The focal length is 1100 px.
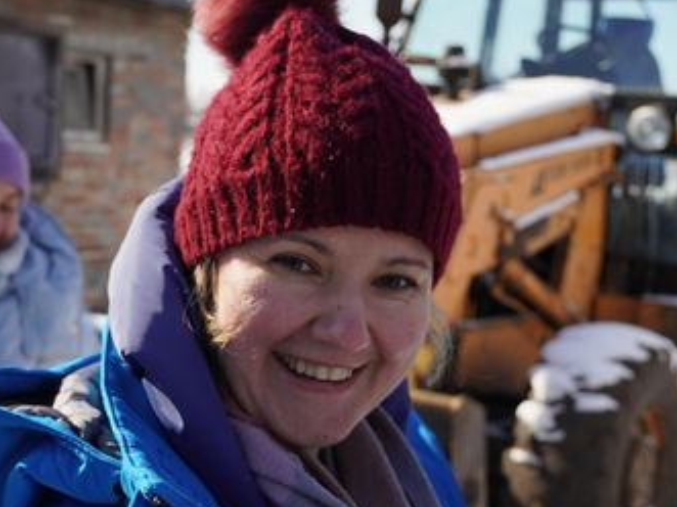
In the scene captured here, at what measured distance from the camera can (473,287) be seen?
4666 mm

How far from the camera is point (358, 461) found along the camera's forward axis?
55.0 inches

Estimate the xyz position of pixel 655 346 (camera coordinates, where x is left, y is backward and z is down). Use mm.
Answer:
(-1256, -4305, 368)

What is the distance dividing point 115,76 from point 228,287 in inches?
325

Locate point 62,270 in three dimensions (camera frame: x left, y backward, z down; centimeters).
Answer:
(64, -261, 4)

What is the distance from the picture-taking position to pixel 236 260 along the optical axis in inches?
48.6

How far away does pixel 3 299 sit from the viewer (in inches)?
95.3

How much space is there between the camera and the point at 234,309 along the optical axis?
1.22 meters

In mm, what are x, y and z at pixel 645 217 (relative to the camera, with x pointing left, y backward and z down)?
(-1430, -5089, -168)

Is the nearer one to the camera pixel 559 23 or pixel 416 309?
pixel 416 309

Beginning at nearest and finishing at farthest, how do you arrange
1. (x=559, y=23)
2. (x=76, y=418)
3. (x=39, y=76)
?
(x=76, y=418) < (x=559, y=23) < (x=39, y=76)

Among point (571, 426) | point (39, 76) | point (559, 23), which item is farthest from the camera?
point (39, 76)

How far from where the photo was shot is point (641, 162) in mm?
4961

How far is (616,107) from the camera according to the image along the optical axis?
16.1 ft

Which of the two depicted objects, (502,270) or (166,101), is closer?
(502,270)

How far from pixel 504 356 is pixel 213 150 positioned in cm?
354

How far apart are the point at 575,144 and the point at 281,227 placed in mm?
3652

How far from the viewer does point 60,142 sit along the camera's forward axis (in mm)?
8663

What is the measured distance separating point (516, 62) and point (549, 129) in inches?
24.1

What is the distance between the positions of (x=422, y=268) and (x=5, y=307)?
1380 millimetres

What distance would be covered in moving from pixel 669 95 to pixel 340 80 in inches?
152

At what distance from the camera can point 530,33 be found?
508cm

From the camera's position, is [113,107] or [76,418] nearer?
[76,418]
